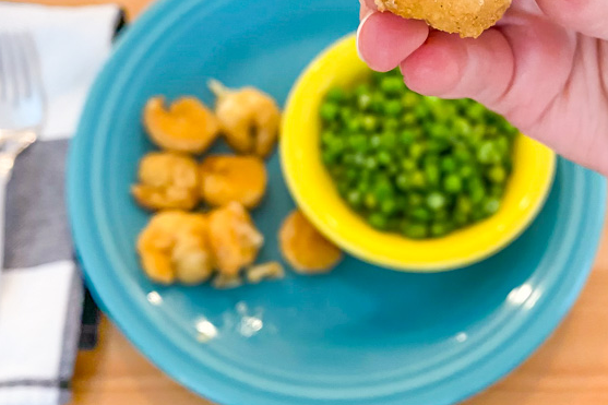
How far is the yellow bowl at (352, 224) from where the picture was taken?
47.9 centimeters.
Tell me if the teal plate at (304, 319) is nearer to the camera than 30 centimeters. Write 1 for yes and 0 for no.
0
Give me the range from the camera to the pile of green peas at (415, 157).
49.7 centimeters.
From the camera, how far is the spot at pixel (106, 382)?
46.1 centimeters.
